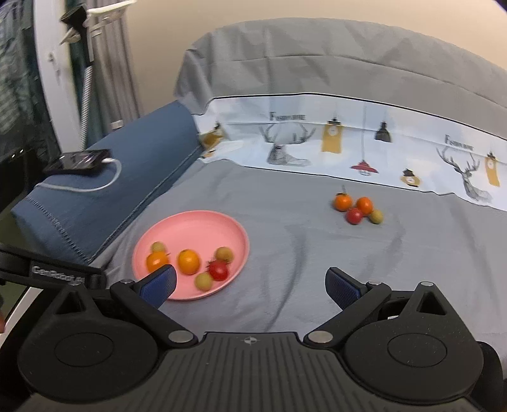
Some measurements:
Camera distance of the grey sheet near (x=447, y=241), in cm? 36.8 cm.
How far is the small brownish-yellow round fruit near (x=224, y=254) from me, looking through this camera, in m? 0.373 m.
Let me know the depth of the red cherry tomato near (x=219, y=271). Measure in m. 0.348 m.
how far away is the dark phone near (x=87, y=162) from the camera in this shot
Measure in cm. 36.3 cm.
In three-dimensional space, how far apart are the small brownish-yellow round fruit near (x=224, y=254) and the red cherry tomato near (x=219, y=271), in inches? 1.3 in.
